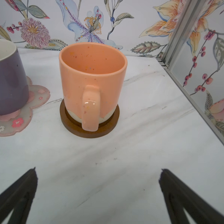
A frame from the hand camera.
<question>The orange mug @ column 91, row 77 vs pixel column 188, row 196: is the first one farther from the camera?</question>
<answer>Yes.</answer>
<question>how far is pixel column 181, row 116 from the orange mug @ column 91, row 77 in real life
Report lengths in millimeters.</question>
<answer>217</answer>
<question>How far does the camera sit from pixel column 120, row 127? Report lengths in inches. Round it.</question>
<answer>9</answer>
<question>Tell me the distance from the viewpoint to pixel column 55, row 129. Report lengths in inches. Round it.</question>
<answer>8</answer>
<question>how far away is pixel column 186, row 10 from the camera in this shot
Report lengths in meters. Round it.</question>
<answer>0.39</answer>
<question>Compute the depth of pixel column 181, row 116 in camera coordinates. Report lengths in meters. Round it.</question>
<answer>0.27</answer>
